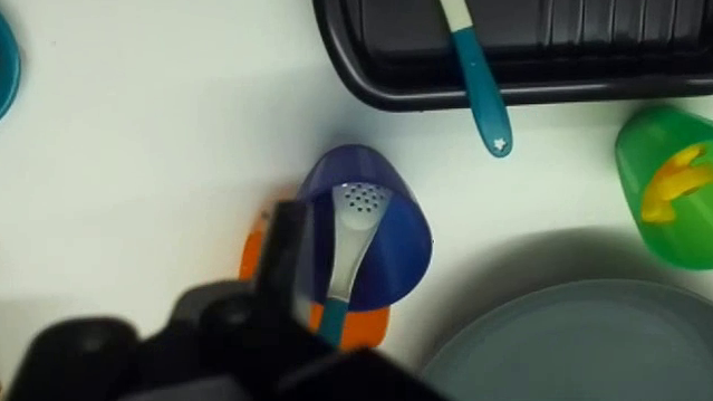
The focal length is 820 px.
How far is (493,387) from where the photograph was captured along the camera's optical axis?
56.4 cm

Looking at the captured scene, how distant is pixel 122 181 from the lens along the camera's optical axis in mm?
491

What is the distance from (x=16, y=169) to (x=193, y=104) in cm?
11.3

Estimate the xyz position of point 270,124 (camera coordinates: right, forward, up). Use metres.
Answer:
(-0.050, 0.477, 0.045)

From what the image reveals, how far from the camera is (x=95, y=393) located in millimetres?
100

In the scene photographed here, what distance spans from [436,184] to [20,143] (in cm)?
24.6

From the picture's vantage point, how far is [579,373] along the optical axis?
1.844ft

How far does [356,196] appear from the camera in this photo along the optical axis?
1.486 feet

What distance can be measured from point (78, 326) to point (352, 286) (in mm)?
341

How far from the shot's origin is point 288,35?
453mm

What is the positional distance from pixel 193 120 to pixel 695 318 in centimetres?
33.3

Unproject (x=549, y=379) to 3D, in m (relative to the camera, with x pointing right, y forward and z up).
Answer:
(0.130, 0.563, -0.119)

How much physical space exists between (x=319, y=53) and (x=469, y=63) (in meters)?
0.088

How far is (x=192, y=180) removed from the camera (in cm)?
49.2

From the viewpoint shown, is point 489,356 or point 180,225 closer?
point 180,225

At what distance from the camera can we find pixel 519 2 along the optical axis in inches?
17.49

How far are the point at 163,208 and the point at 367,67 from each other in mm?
157

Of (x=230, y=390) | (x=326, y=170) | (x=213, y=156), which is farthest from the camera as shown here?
(x=213, y=156)

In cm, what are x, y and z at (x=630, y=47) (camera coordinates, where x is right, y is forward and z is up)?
(15.6, 45.6, 8.7)

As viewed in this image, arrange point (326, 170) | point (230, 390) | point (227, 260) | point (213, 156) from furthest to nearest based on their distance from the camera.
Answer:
point (227, 260) → point (213, 156) → point (326, 170) → point (230, 390)

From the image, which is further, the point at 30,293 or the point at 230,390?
the point at 30,293

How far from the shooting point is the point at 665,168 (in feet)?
1.447
